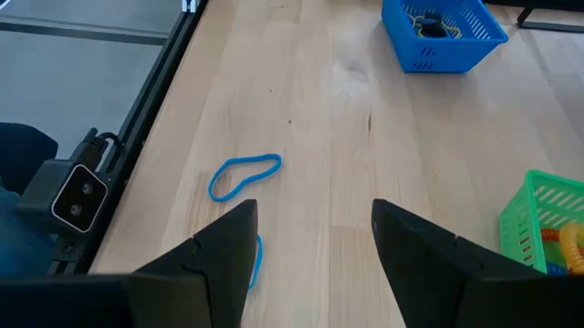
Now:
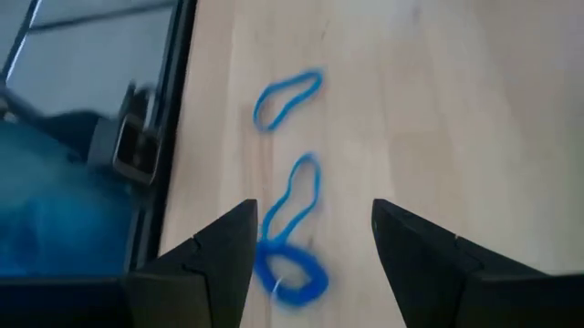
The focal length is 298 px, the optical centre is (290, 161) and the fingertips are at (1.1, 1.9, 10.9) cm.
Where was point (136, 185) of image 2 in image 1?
[66, 234]
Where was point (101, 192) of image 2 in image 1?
[25, 237]
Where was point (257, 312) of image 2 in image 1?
out of view
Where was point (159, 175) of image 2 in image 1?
[96, 224]
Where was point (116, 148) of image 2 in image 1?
[57, 195]
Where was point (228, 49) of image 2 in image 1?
[199, 115]
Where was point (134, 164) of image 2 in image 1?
[72, 213]
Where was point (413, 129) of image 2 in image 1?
[354, 225]
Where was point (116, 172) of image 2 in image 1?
[52, 217]
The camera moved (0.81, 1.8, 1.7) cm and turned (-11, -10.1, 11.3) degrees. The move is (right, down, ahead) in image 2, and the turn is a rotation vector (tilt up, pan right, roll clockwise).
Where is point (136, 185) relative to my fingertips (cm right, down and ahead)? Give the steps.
In image 1: (66, 234)
Lens distortion: small
With the camera's turn undone = (66, 234) rotated by (11, 10.1, -11.3) degrees = (156, 203)
Disparity in x = 156 - 136 = 20 px
Pixels from centre = 156 - 290 = -134 px
Depth = (focal length × move right - pixels from centre × move ahead) / disparity = (298 × 0.81 - (-134) × 1.7) / 20 = (241.38 - (-227.8)) / 20 = 469.18 / 20 = 23.5 cm
Right of the camera = (x - centre x) × depth / focal length = (136 - 290) × 23.5 / 298 = -12.1 cm
Down from the camera = (y - centre y) × depth / focal length = (185 - 161) × 23.5 / 298 = 1.9 cm
Offset = (right, down, depth) - fingertips = (-12.1, 1.9, 23.5) - (1.1, 1.9, 10.9) = (-13.2, 0.0, 12.6) cm
If I closed now, would that point be between the fingertips? no
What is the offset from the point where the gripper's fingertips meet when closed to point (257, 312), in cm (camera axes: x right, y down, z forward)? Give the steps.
In image 1: out of view, so can't triangulate
Estimated depth ≈ 21.0 cm
Right of the camera ≈ -2.3 cm
Down from the camera ≈ 10.8 cm
Offset = (right, down, depth) - fingertips = (-2.3, 10.8, 21.0) - (1.1, 1.9, 10.9) = (-3.4, 8.9, 10.1) cm
If I closed now, would that point be between the fingertips? no
